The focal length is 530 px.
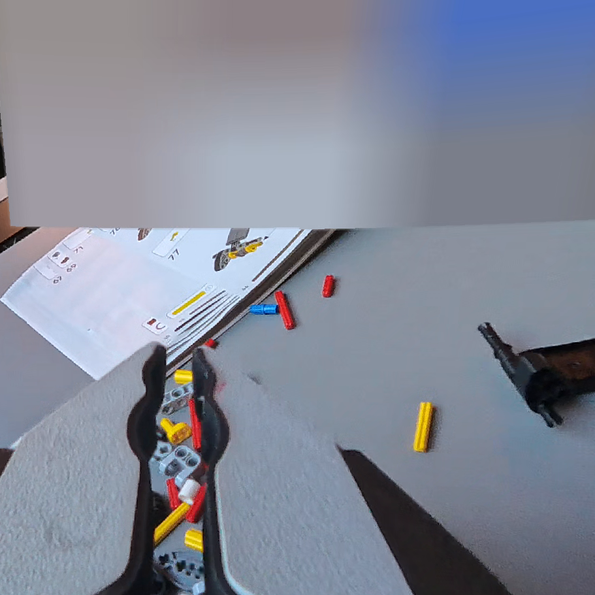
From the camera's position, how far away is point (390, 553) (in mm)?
75

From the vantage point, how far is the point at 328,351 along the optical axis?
0.877ft

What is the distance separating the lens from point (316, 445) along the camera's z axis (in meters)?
0.096

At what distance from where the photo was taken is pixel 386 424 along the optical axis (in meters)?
0.226

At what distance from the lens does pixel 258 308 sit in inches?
11.70

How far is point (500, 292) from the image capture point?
0.279 m

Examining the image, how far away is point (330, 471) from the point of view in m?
0.089
